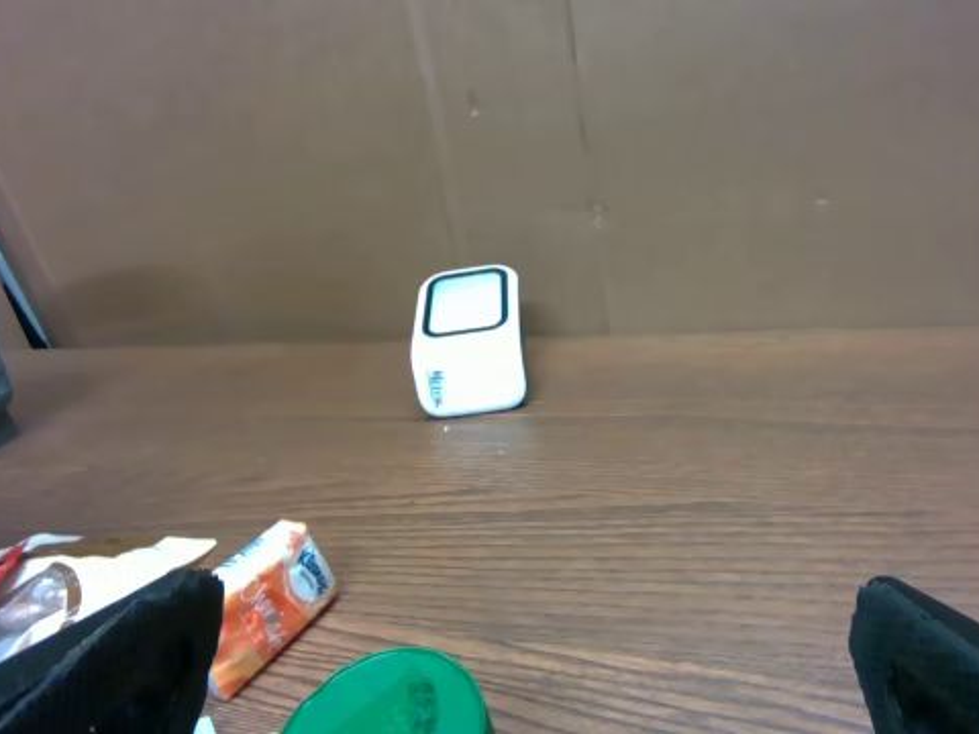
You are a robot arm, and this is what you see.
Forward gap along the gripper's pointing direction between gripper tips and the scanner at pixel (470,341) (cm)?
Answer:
41.4 cm ahead.
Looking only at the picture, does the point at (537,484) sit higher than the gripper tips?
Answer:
Yes.
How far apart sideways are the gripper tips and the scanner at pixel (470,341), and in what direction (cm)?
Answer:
5.7 cm left to line up with the scanner at pixel (470,341).
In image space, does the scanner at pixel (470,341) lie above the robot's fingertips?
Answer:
Yes.
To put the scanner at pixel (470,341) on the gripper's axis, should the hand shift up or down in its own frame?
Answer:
In the gripper frame, the vertical direction toward the scanner at pixel (470,341) is down.
